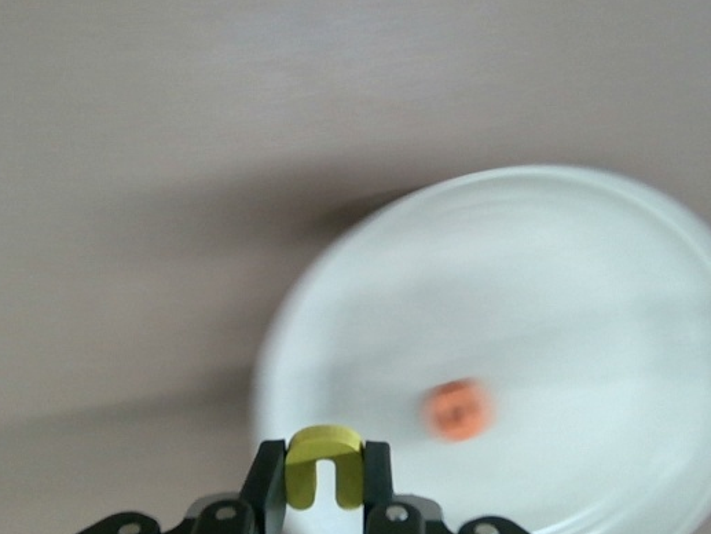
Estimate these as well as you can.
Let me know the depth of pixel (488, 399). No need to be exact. 231 mm.
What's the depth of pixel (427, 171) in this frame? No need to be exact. 211 mm.
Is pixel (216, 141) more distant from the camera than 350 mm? No.
